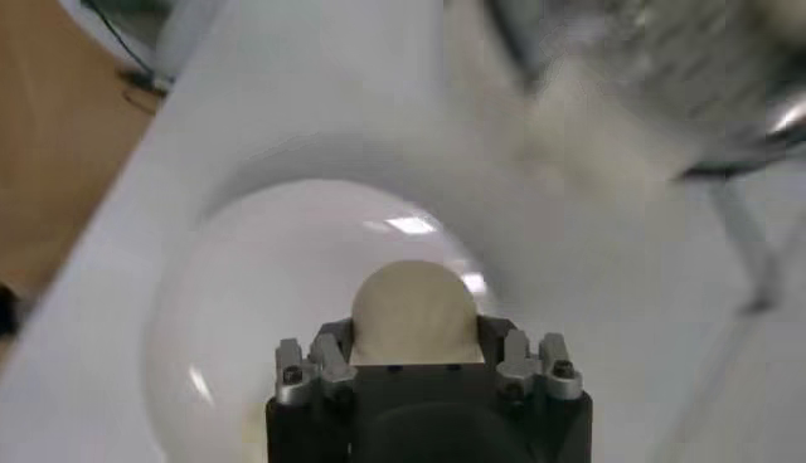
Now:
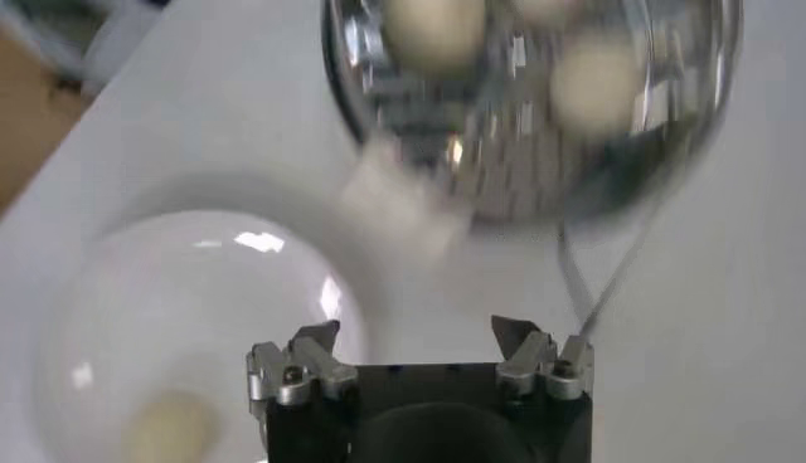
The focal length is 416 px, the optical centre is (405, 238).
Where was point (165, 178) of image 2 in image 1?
[263, 153]
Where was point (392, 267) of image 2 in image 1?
[521, 241]
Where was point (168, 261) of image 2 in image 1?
[273, 247]
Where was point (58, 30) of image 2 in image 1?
[129, 27]
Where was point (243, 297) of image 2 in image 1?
[356, 284]
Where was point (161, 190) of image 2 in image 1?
[260, 167]
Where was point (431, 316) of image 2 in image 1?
[569, 297]
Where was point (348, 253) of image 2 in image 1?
[470, 227]
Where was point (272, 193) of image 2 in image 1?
[380, 162]
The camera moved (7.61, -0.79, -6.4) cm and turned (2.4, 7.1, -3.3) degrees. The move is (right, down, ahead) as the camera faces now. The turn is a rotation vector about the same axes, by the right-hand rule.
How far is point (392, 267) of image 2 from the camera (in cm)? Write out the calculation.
Match in image 1: (521, 241)
Lens distortion: small
Without the rotation = (521, 241) rotated by (-2.4, -7.1, 3.3) degrees = (466, 263)
Parallax in x = 466 - 392 = 74 px
Pixels from centre = 466 - 405 = 61 px
Depth = (focal length * move right - pixels from centre * move ahead) / parallax = (416 * 7.61 - 61 * (-6.4)) / 74 = (3165.76 - (-390.4)) / 74 = 3556.16 / 74 = 48.1 cm
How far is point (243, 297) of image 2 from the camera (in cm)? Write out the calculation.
Match in image 1: (356, 284)
Lens distortion: small
Without the rotation = (356, 284) rotated by (-2.4, -7.1, 3.3) degrees = (299, 299)
Parallax in x = 299 - 243 = 56 px
Pixels from centre = 299 - 405 = -106 px
Depth = (focal length * move right - pixels from centre * move ahead) / parallax = (416 * 7.61 - (-106) * (-6.4)) / 56 = (3165.76 - 678.4) / 56 = 2487.36 / 56 = 44.4 cm
